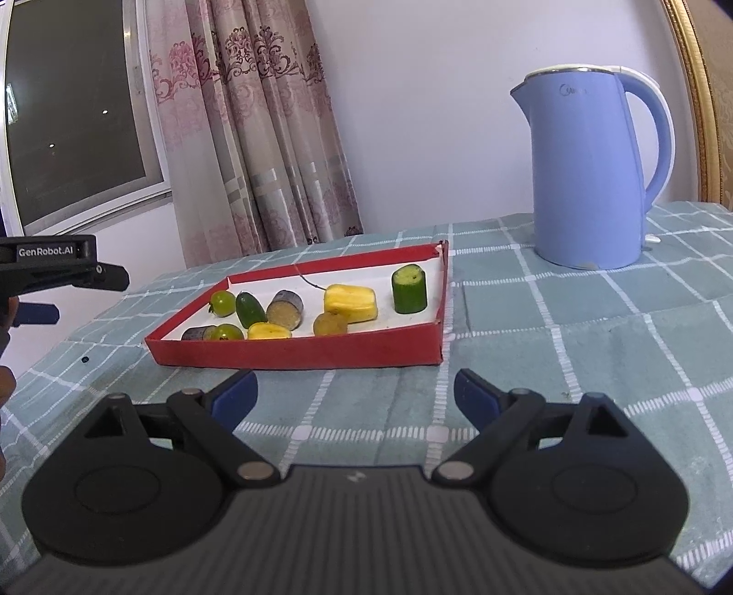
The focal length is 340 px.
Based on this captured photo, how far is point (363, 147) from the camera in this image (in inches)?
50.14

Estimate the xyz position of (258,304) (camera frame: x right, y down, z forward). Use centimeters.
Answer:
(-10.7, 1.6, 36.9)

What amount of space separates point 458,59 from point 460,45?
53 mm

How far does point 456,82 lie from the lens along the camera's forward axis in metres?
0.986

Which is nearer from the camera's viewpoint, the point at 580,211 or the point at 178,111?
the point at 580,211

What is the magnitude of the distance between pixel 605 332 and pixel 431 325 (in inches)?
5.82

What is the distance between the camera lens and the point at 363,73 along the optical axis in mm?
1127

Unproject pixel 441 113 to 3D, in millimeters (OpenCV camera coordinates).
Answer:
(307, -624, 1067)

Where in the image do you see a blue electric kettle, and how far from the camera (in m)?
(591, 174), 0.284 m

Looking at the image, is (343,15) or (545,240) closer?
(545,240)

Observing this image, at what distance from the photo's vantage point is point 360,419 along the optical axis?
0.693ft

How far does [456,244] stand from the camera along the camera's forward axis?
0.493 meters

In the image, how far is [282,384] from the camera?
0.266 meters

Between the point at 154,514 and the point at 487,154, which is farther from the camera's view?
the point at 487,154

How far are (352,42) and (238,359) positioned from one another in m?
1.300

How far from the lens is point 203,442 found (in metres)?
0.063

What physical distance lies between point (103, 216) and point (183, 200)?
0.277 m

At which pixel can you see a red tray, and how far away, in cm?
(298,355), 26.5 cm

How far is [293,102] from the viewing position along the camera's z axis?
105.3 cm
